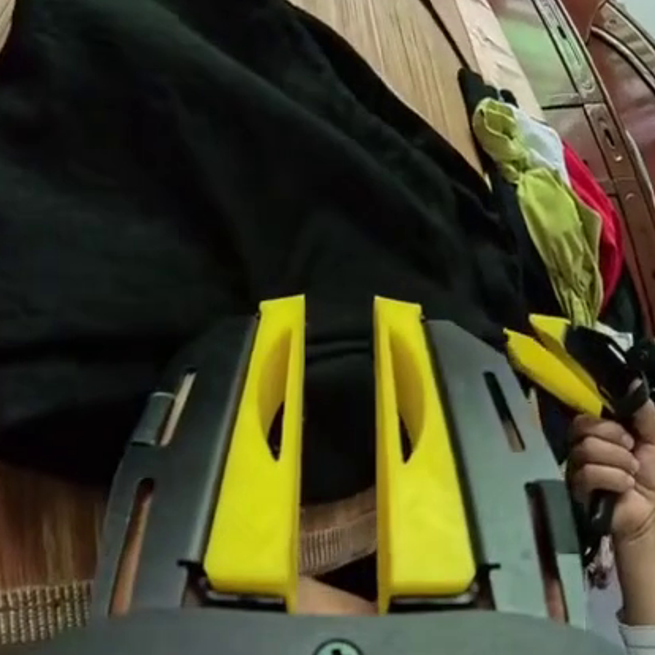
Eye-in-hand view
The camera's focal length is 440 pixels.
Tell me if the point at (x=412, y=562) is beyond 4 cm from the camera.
Yep.

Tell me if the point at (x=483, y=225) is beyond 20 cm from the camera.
Yep.

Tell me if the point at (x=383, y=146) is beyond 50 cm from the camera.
Nope.

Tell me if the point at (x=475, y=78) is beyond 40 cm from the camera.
Yep.

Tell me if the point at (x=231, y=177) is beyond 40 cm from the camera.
Nope.

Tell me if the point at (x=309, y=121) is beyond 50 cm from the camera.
Nope.

